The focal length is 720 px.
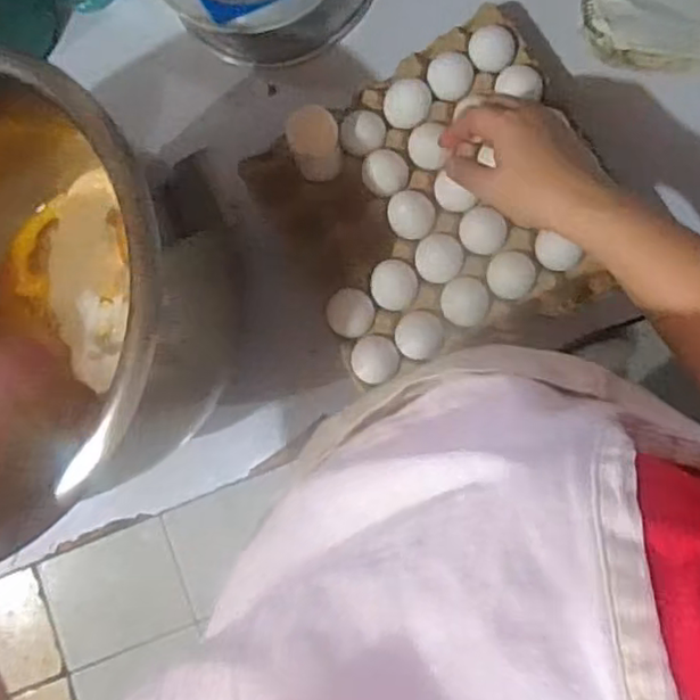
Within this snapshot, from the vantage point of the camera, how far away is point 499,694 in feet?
0.694

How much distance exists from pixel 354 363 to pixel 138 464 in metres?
0.196

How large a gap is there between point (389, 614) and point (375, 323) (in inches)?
16.89

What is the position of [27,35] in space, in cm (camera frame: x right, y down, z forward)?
(-35.9, -35.3, 79.6)

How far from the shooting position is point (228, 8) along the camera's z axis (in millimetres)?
666

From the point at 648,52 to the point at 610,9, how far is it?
0.178 ft

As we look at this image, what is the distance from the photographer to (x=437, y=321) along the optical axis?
65.2 centimetres

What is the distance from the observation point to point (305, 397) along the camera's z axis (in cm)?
75.2

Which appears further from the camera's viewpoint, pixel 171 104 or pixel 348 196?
pixel 171 104

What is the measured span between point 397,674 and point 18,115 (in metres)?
0.730

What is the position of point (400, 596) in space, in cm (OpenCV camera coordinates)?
(1.8, 8.1, 25.4)

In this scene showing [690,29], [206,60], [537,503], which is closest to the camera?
[537,503]

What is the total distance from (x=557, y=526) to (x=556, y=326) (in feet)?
1.382

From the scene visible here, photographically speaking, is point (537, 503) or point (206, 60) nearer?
point (537, 503)

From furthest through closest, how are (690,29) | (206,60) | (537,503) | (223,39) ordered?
(206,60), (223,39), (690,29), (537,503)

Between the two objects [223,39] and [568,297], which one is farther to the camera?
[223,39]

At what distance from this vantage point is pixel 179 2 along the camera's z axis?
2.357 ft

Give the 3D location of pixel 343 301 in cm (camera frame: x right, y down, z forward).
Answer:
(-0.5, -4.7, 66.3)

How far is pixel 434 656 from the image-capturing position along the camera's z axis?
0.233 meters

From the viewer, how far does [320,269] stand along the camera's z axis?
0.718 m

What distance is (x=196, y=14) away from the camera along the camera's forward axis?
723mm

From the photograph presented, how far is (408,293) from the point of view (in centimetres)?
66.1

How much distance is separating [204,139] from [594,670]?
2.285ft
